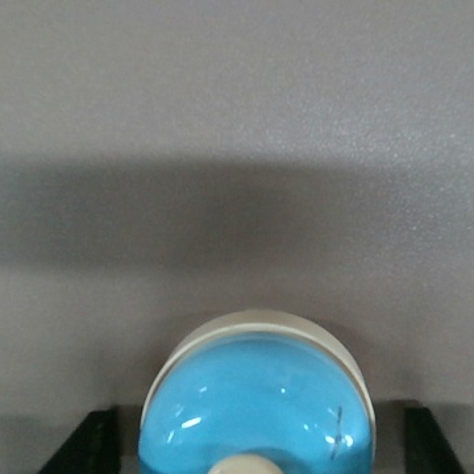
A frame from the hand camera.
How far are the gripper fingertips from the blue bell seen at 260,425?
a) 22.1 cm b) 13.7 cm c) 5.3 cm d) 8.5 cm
c) 5.3 cm
